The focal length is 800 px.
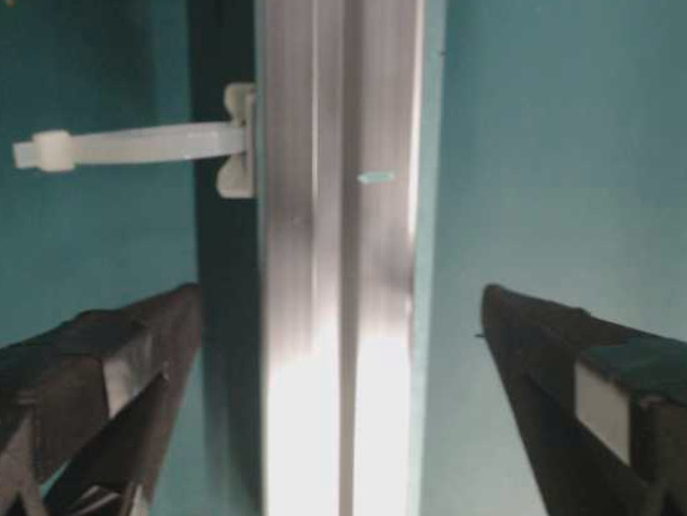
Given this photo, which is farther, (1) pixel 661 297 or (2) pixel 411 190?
(1) pixel 661 297

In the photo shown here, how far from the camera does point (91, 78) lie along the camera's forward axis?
0.195 m

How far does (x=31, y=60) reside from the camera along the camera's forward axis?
0.193 meters

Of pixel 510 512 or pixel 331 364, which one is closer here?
pixel 331 364

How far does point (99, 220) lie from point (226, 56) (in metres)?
0.053

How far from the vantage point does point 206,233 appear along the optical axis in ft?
0.672

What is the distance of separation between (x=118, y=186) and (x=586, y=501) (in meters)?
0.135

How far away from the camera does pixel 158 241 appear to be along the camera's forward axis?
0.205 meters

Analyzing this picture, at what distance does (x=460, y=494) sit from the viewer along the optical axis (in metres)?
0.226

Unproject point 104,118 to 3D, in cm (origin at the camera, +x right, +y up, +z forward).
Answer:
(-5.9, 3.5, 19.7)

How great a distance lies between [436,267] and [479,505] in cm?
7.3

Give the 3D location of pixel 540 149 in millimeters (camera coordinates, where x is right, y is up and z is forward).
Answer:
(49, 27, 198)

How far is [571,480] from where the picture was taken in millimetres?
128

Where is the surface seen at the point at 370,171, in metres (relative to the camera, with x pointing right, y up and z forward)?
(0.005, 0.016, 0.148)

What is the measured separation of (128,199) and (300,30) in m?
0.081

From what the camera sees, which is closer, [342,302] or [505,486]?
[342,302]

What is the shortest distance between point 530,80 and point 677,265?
62mm

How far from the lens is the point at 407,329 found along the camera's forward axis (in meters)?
0.159

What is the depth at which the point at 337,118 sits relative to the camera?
14.6 cm

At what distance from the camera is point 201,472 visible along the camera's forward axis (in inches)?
8.79

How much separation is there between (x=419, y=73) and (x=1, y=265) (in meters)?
0.125
